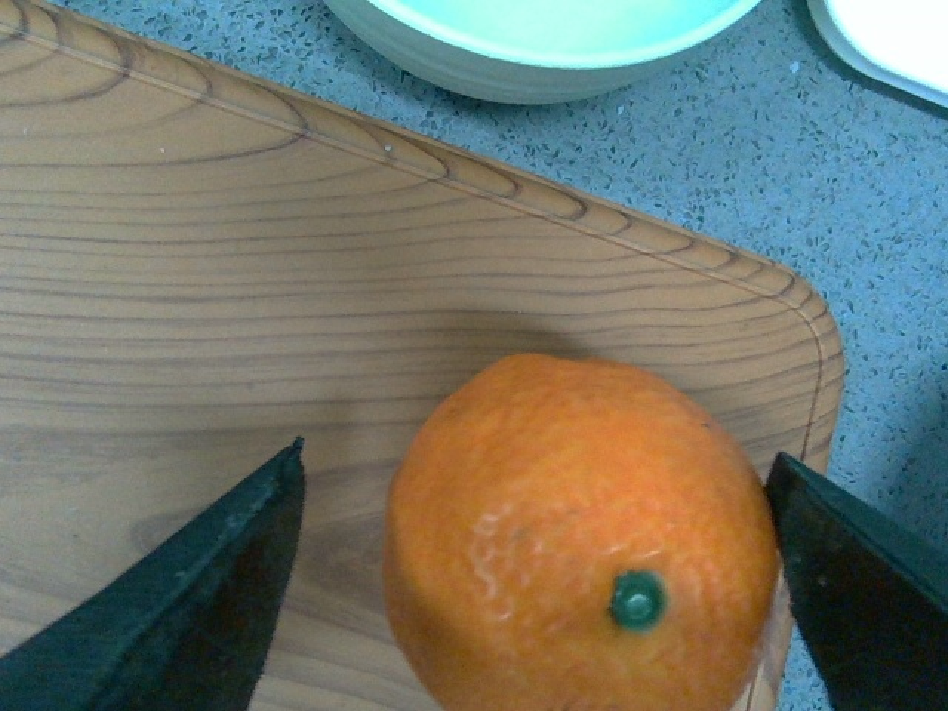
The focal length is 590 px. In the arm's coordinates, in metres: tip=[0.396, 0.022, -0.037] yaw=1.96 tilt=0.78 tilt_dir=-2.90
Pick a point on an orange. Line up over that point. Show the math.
Orange: pixel (578, 533)
Going straight down, the gripper lands at: (533, 471)
Error right in the picture ≈ 0.001 m
Error up in the picture ≈ -0.010 m
Picture right, in the arm's axes = (cos(yaw), sin(yaw)) = (cos(1.96), sin(1.96)) = (-0.379, 0.925)
Picture up, in the arm's axes = (-sin(yaw), cos(yaw)) = (-0.925, -0.379)
Move = error right · picture right + error up · picture up = 0.001 · (-0.379, 0.925) + (-0.010) · (-0.925, -0.379) = (0.009, 0.005) m
Goal = tip + move = (0.396, 0.022) + (0.009, 0.005) = (0.405, 0.027) m
Distance to move = √(0.009² + 0.005²) = 0.010 m
Lined up already (within 0.02 m)? 0.010 < 0.02, so yes
